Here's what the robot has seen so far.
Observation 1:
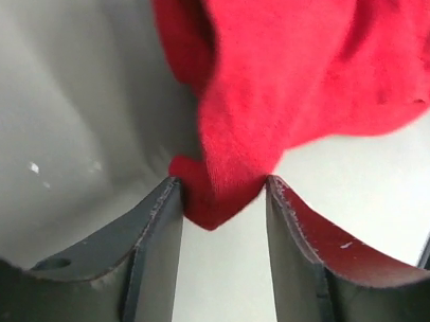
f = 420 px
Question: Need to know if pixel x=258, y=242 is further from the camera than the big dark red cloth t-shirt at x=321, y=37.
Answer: Yes

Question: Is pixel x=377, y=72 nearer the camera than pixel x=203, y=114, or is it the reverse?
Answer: I'd say pixel x=203, y=114.

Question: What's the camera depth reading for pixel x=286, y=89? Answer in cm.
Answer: Somewhere near 14.6 cm.

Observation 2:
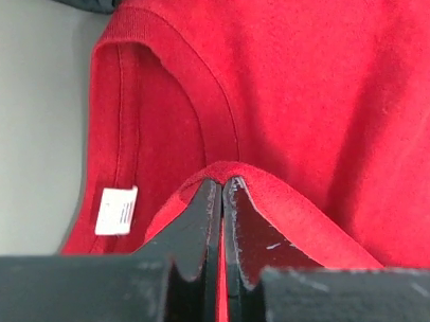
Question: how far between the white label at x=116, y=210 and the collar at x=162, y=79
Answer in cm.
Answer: It comes to 7.5 cm.

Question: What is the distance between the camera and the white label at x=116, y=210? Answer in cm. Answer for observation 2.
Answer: Maybe 22.7 cm.

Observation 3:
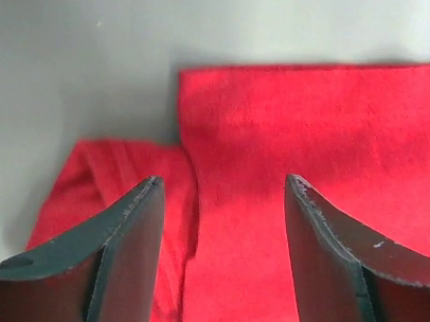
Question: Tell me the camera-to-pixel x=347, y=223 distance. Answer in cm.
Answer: About 9.9 cm from the camera.

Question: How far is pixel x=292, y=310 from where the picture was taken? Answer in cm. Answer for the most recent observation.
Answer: I'd say 21.6 cm.

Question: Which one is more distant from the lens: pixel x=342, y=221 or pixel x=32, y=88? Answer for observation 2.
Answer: I'd go with pixel x=342, y=221.

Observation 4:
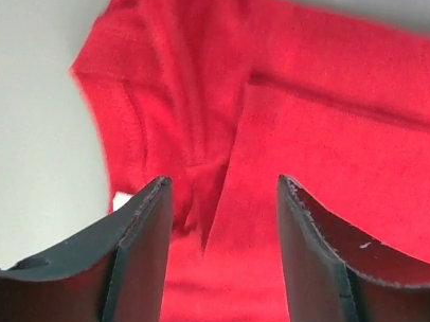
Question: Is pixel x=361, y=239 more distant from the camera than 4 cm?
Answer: Yes

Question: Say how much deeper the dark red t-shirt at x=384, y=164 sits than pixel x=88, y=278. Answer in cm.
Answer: The dark red t-shirt at x=384, y=164 sits 12.3 cm further back.

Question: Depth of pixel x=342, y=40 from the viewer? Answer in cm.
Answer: The depth is 16.6 cm.

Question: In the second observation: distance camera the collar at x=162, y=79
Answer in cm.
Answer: About 22.0 cm from the camera.

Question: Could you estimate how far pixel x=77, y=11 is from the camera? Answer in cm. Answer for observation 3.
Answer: The camera is 15.1 cm from pixel x=77, y=11.

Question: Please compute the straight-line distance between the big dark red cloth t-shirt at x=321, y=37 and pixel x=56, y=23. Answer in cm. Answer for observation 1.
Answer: Around 9.7 cm.

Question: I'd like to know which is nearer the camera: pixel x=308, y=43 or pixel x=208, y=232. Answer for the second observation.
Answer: Pretty sure it's pixel x=208, y=232.

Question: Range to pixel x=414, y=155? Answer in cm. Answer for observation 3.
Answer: That's 20.9 cm.

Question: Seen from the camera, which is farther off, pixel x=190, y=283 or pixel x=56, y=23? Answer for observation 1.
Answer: That would be pixel x=190, y=283.

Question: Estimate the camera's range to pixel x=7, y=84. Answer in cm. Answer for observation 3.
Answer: I'd estimate 15.5 cm.

